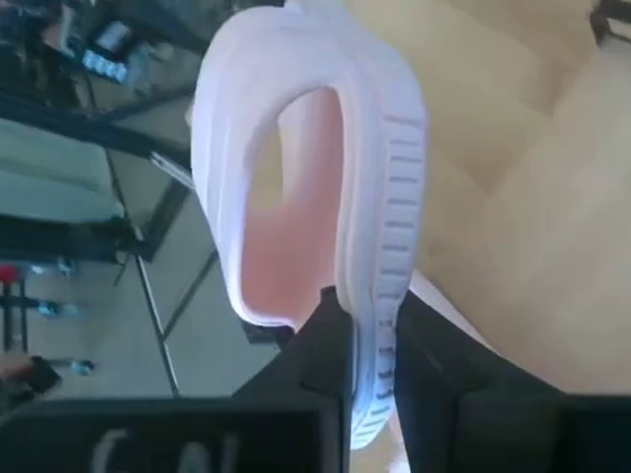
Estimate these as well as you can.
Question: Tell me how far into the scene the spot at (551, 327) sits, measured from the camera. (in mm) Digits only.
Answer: 242

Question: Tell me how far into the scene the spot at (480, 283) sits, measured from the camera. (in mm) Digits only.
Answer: 279

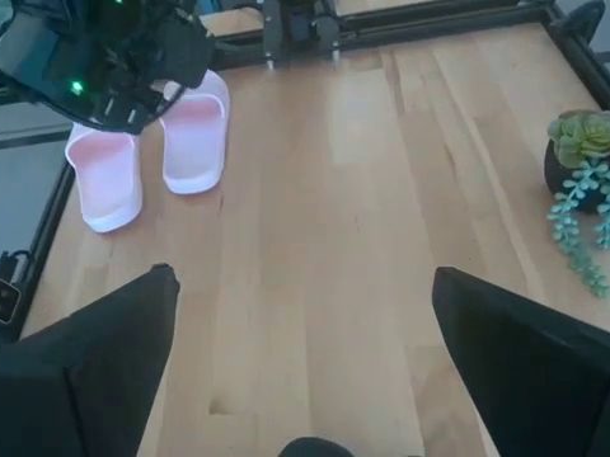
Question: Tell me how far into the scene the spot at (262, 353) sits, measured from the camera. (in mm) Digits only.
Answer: 408

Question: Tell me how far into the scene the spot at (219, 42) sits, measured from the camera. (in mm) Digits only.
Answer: 709

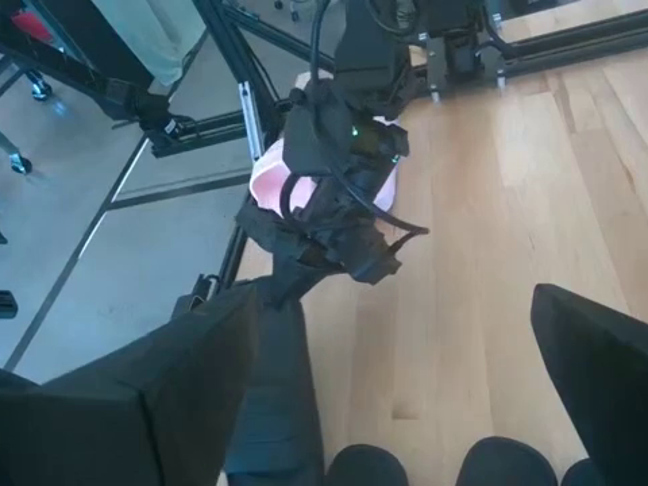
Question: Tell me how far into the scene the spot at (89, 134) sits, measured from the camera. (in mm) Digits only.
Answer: 3060

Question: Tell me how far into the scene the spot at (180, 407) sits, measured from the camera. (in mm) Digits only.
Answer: 76

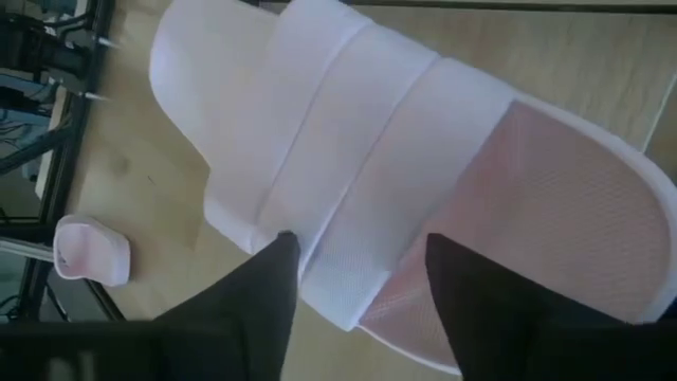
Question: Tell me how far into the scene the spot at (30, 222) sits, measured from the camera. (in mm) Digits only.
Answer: 705

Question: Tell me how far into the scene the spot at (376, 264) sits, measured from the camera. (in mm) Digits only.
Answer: 98

